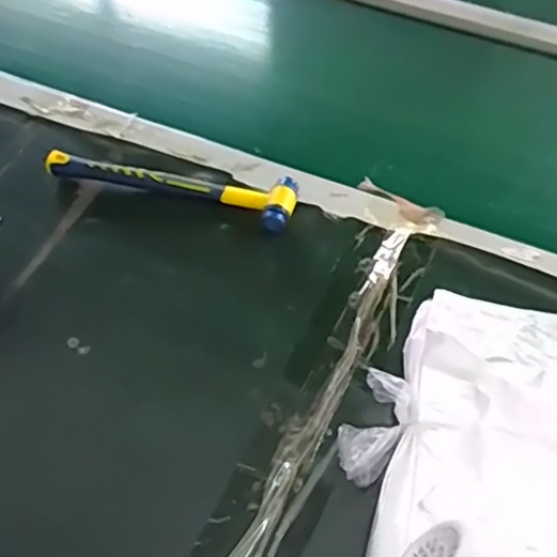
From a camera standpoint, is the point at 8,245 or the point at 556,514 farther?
the point at 8,245

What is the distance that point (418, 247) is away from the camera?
60.1 cm

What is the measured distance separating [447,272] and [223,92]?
406 mm

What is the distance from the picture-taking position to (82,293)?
605 millimetres

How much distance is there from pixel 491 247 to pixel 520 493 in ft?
0.895

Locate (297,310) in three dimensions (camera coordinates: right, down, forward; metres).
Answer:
(0.018, 0.030, 0.589)

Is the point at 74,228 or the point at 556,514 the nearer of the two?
the point at 556,514

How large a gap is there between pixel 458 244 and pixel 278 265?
0.167 m

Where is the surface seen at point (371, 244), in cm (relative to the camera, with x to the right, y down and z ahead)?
(8.9, -3.0, 62.3)

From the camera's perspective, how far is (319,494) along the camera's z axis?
0.477 metres

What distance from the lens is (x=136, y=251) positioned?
0.631 meters

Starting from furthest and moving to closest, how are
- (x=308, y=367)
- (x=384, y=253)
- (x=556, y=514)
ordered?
1. (x=384, y=253)
2. (x=308, y=367)
3. (x=556, y=514)

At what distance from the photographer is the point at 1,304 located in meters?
0.606

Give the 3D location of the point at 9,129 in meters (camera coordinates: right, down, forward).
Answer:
(-0.279, -0.150, 0.741)

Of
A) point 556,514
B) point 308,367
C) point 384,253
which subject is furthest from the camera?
point 384,253

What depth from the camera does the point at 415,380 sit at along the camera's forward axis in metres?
0.474

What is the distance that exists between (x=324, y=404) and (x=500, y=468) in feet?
0.499

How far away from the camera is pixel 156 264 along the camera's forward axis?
24.37 inches

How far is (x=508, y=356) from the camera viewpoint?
47.5cm

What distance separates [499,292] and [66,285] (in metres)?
0.387

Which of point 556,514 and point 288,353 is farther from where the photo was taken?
point 288,353

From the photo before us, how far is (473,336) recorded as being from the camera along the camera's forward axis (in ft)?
1.579

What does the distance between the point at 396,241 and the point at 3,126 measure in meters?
0.441
